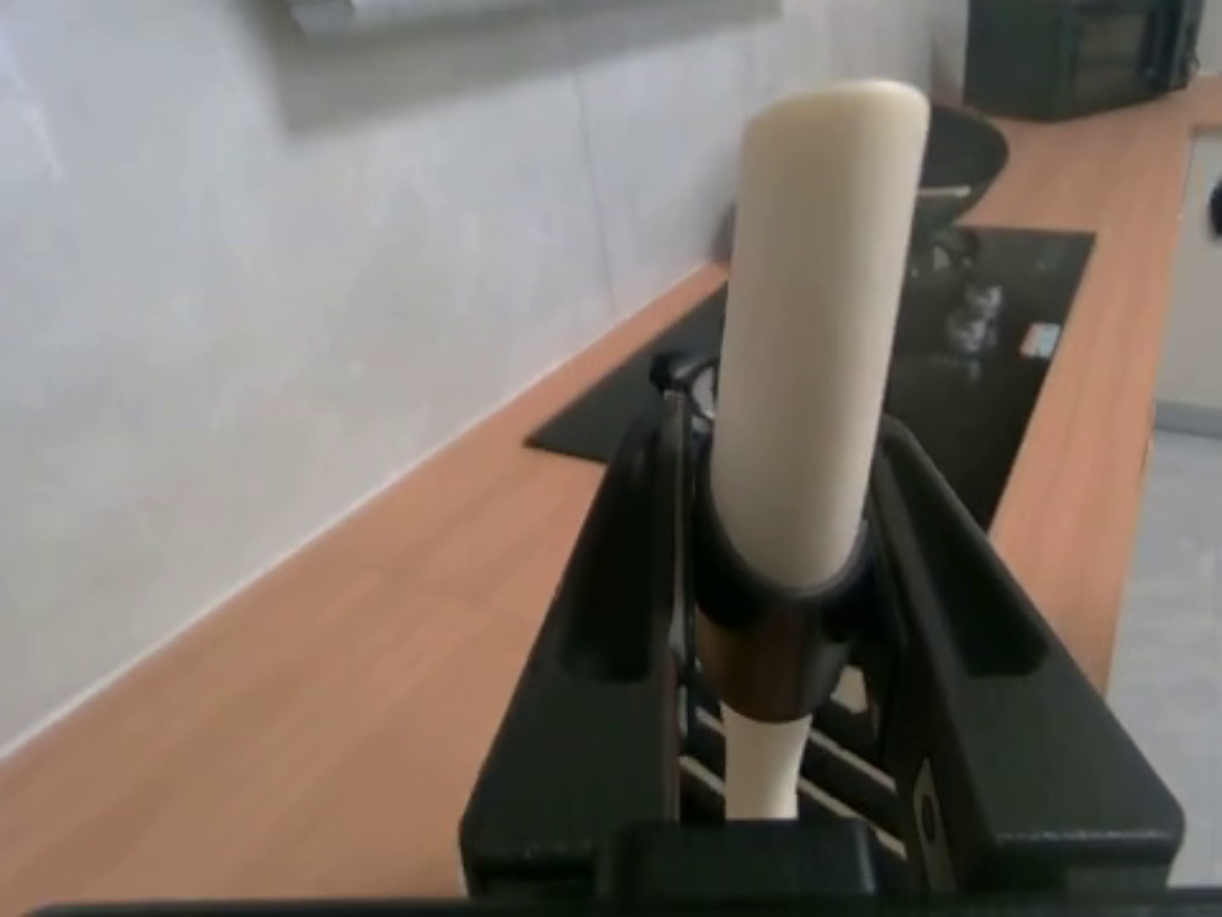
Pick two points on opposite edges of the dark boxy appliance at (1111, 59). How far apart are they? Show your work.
True span ≈ 41.9 cm
Edge pixels: (968, 59), (1195, 59)
Span in pixels = 1195 - 968 = 227 px
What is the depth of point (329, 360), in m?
0.62
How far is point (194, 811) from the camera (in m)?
0.42
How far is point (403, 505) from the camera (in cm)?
68.6
